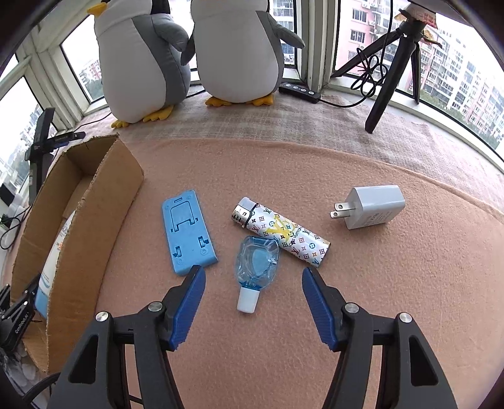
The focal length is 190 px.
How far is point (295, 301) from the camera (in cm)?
13.1
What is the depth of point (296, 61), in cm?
25.7
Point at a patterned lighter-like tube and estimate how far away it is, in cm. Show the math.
Location: (254, 216)
Edge pixels: (236, 206), (324, 255)
Size in the image = √((324 - 236)² + (255 - 206)²) = 101 px
Physical size ≈ 8.0 cm
Depth = focal length × physical size / size in the image = 190 × 8.0 / 101 = 15.0 cm
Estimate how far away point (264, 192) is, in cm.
17.6
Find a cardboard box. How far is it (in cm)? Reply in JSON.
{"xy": [97, 178], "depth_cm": 12.5}
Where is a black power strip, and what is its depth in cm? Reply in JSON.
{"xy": [294, 90], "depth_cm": 25.2}
